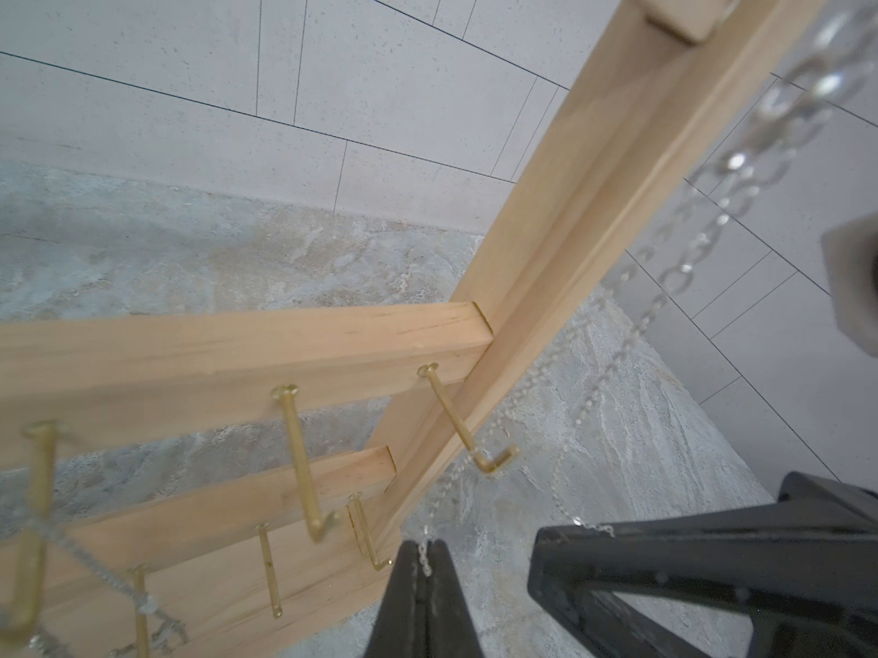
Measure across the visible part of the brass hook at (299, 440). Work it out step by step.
Actual size ≈ 3.1 cm
Edges: (285, 385), (324, 533)
Size in pixels = sqrt((324 - 285)^2 + (533 - 385)^2) = 153 px
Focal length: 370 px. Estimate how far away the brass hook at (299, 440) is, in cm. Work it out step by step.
Depth = focal length * actual size / size in pixels = 370 * 3.1 / 153 = 7.5 cm
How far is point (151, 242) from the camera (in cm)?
30.6
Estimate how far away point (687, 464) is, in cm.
40.0
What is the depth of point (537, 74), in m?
0.44
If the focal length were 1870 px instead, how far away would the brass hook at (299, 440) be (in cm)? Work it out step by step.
Depth = focal length * actual size / size in pixels = 1870 * 3.1 / 153 = 37.9 cm
